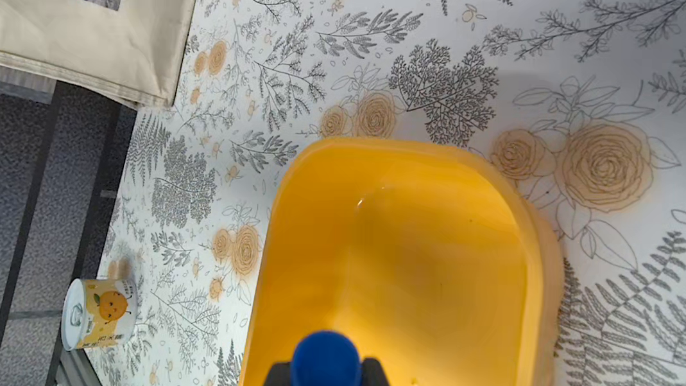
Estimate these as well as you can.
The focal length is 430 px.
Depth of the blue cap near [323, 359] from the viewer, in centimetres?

8.4

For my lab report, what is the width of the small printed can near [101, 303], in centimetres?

8.4

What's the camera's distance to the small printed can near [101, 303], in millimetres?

502

